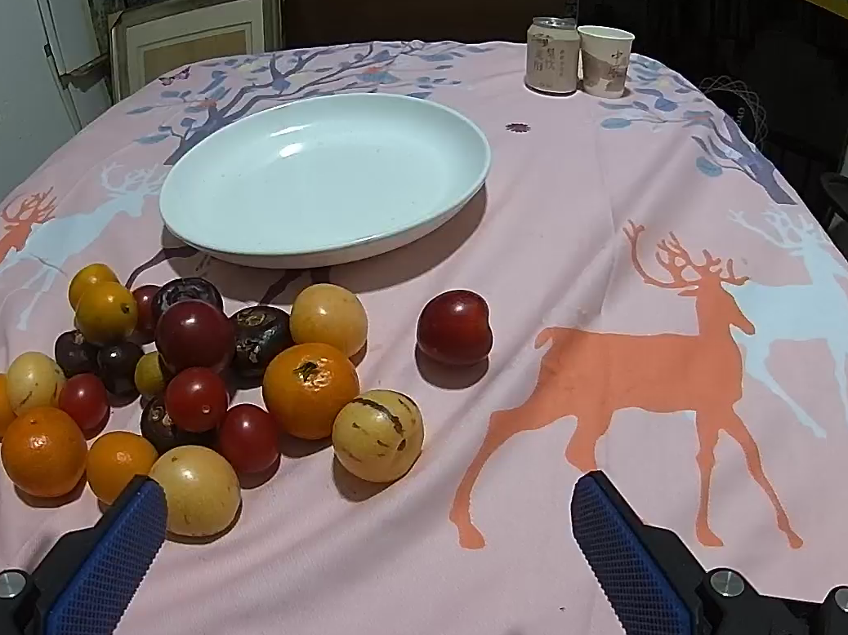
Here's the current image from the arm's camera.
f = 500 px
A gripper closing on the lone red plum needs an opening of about 1.5 inches.
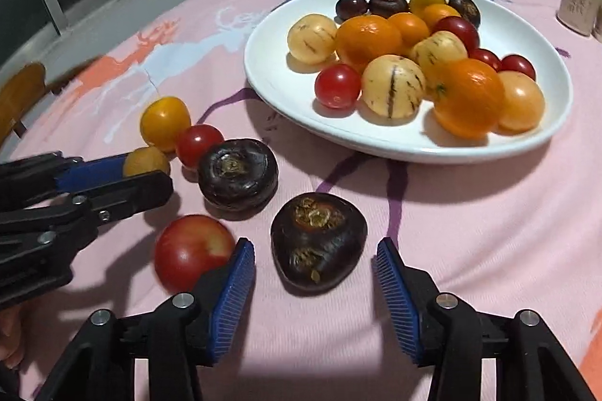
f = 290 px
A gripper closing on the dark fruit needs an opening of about 1.6 inches.
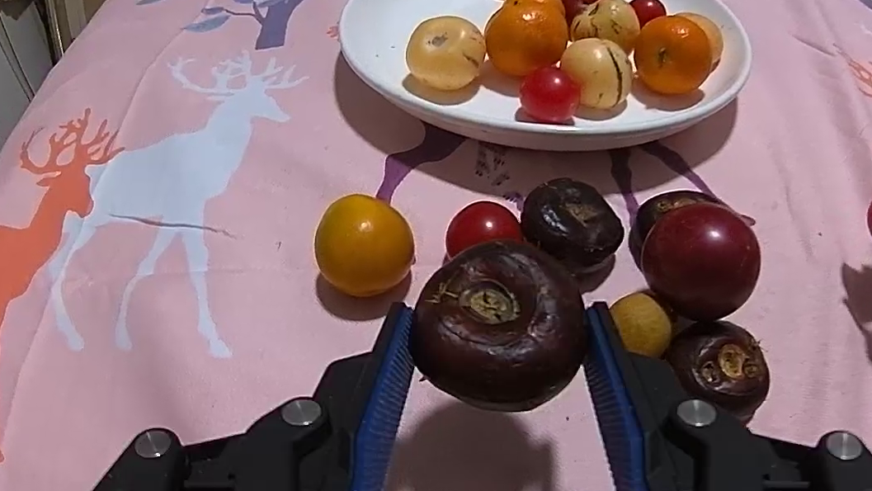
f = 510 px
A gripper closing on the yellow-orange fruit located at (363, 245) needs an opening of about 1.5 inches.
